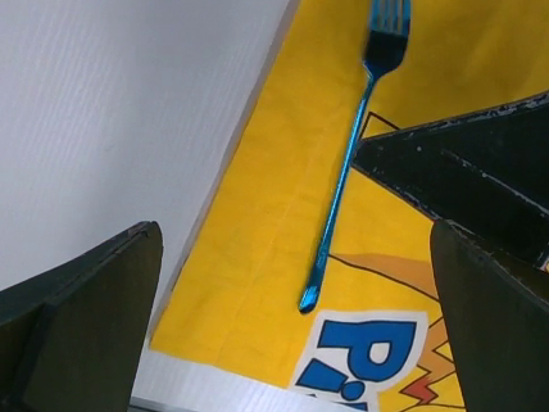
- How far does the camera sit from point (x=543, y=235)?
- That's 6.9 in.
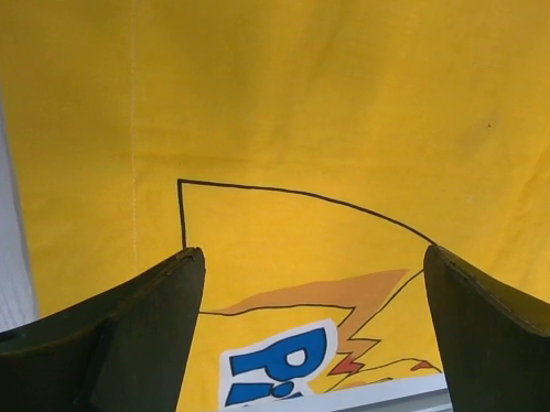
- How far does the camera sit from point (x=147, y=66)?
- That's 6.3 in.
